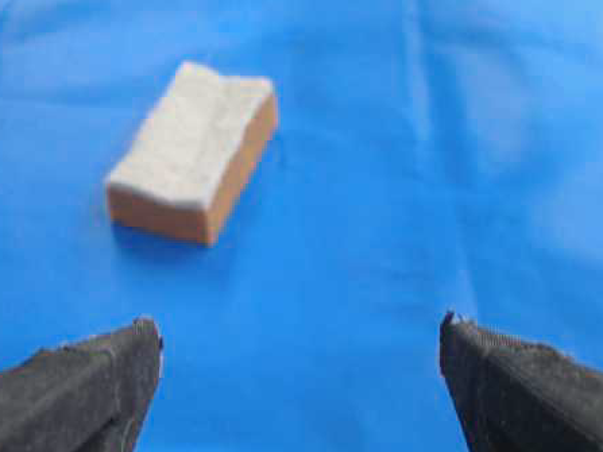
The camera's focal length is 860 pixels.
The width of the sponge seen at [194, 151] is 6.4cm.
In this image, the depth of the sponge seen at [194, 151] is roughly 44.8cm.
